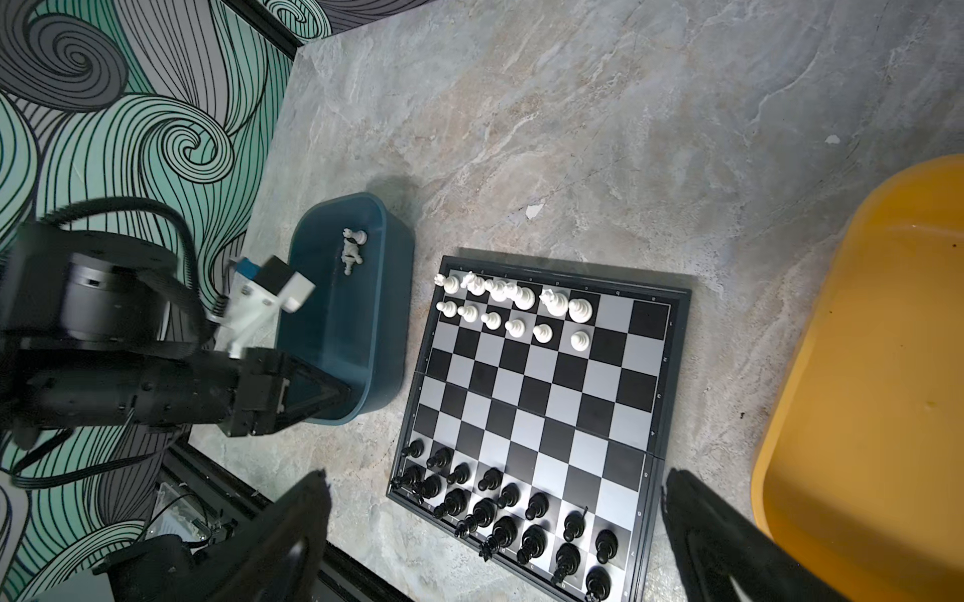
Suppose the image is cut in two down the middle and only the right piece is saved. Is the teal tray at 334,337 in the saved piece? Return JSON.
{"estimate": "no"}
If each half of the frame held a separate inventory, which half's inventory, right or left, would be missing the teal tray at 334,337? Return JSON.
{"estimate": "right"}
